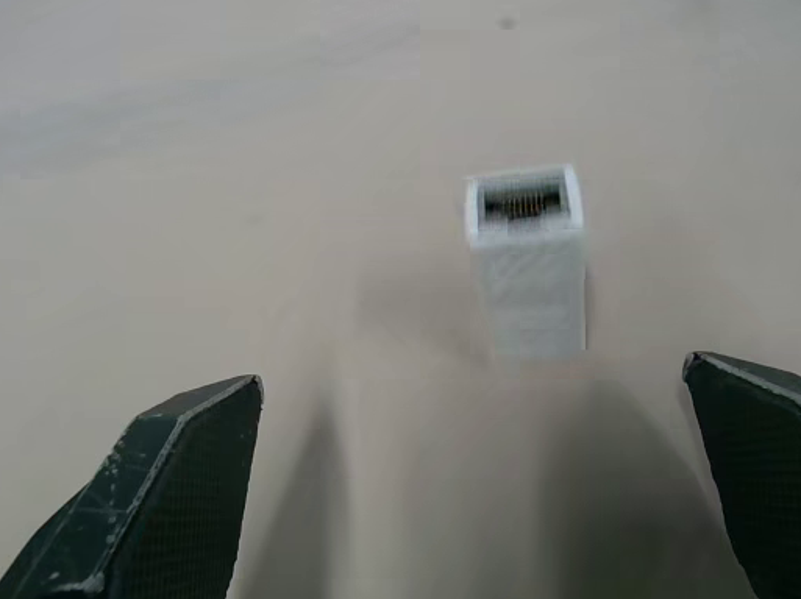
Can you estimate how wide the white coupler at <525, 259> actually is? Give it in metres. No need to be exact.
Just about 0.02 metres.

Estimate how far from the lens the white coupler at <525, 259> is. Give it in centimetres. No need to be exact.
Estimated at 10 centimetres.

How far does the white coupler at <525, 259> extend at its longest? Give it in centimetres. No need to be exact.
around 4 centimetres

